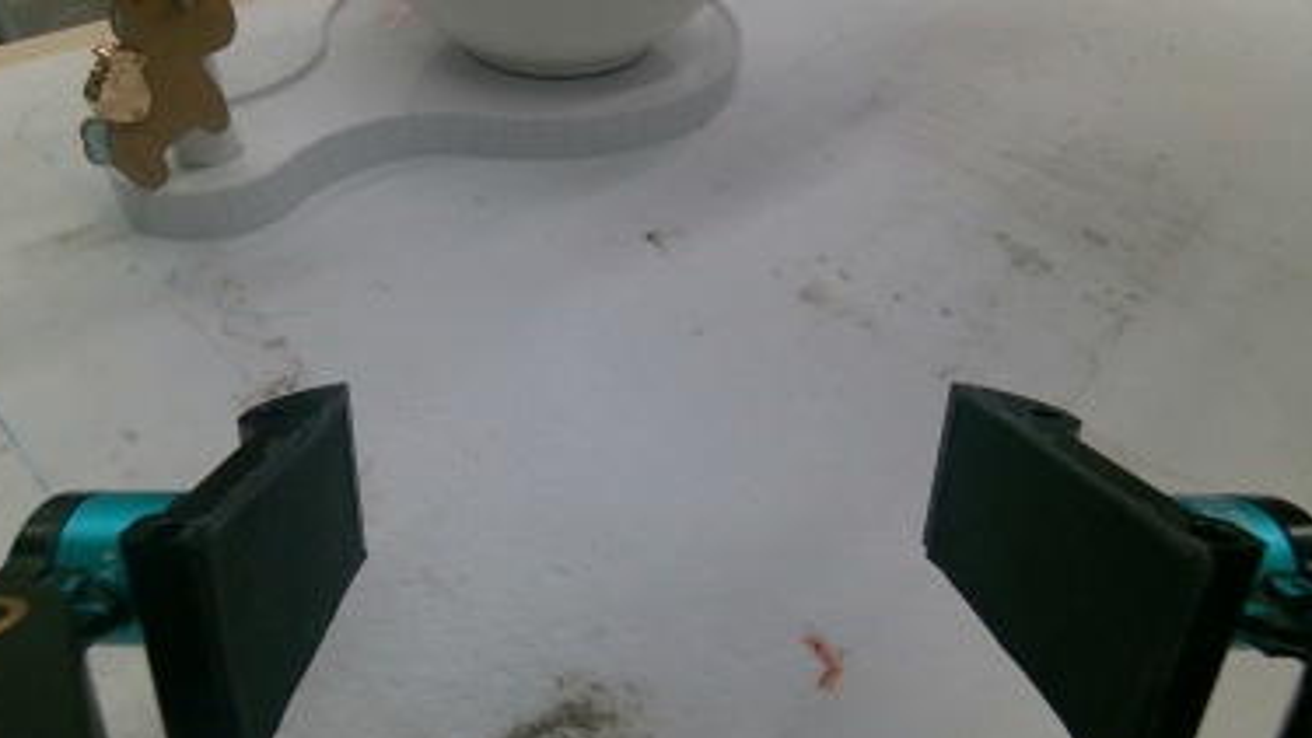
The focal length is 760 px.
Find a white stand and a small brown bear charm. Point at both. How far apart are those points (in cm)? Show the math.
White stand: at (400, 99), depth ≈ 26.3 cm
Small brown bear charm: at (152, 92), depth ≈ 20.2 cm
Difference in the image plane ≈ 5.7 cm
Depth difference = 26.3 - 20.2 = 6.1 cm
Distance = sqrt(difference in the image plane^2 + depth difference^2) = sqrt(5.7^2 + 6.1^2) = 8.3 cm
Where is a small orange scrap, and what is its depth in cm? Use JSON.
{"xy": [820, 648], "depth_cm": 14.9}
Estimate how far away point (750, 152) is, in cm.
27.7
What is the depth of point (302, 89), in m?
0.268
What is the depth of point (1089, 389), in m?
0.201
